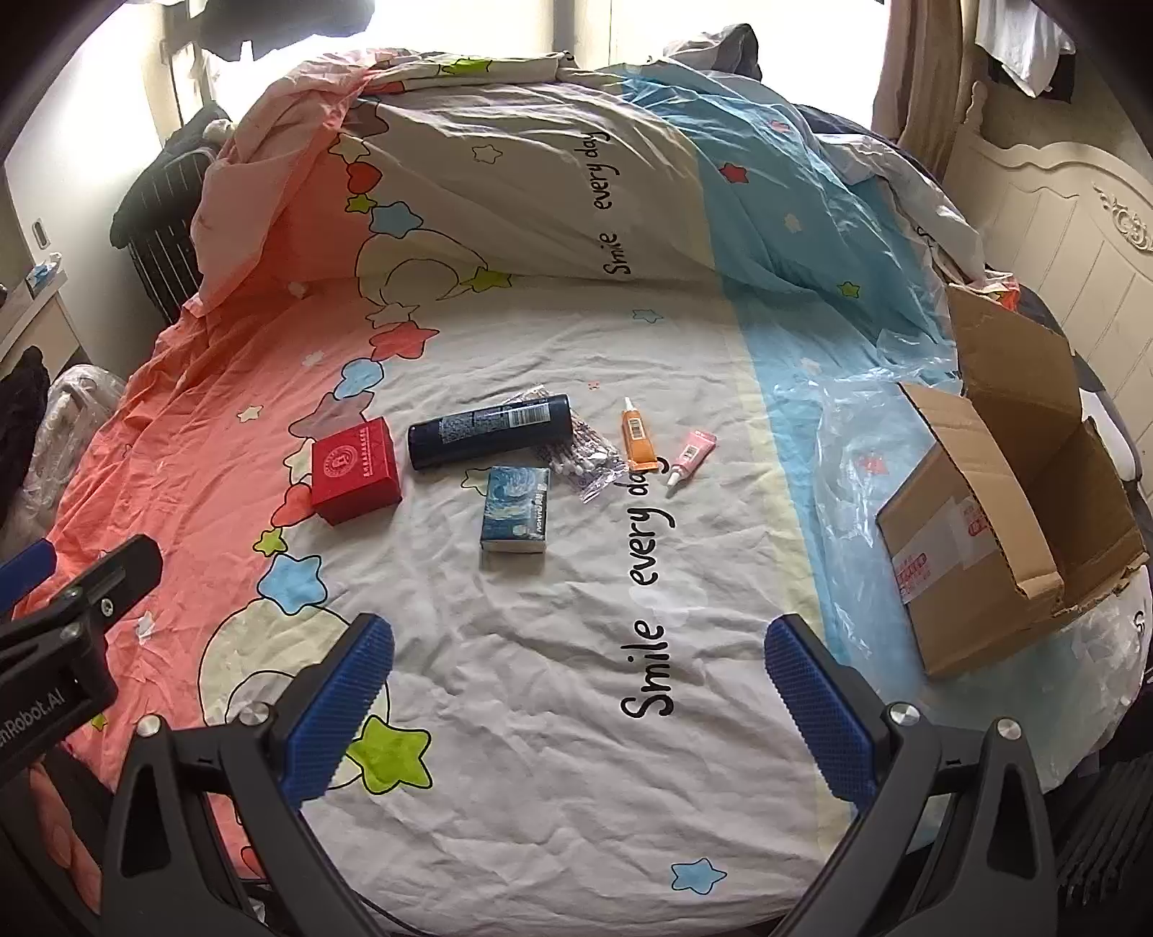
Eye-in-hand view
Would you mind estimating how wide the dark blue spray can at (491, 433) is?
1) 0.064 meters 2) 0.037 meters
2
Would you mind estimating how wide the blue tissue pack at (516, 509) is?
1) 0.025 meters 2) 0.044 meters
2
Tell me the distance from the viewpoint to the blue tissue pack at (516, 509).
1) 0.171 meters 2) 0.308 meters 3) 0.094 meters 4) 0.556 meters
2
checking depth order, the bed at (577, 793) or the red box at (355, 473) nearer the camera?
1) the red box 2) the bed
2
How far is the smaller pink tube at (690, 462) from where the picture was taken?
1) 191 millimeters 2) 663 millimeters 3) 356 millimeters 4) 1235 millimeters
3
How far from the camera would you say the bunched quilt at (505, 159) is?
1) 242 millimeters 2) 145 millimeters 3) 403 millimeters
3
